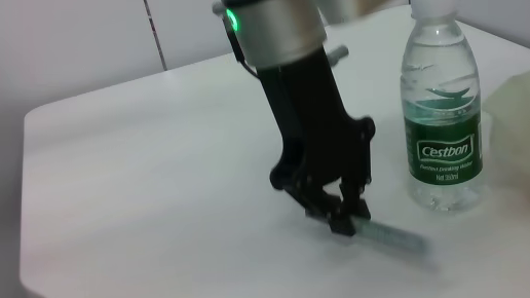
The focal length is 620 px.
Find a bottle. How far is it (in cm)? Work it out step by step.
Pixel: (441, 92)
Endpoints: (402, 100), (480, 94)
Span in the image = sqrt((480 - 402)^2 + (100 - 94)^2) = 78 px
Physical span: about 5.8 cm
Distance from the camera = focal length * physical span / span in the image = 620 * 5.8 / 78 = 46.1 cm
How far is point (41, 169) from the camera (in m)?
0.677
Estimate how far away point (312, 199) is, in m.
0.440
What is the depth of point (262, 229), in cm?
52.0
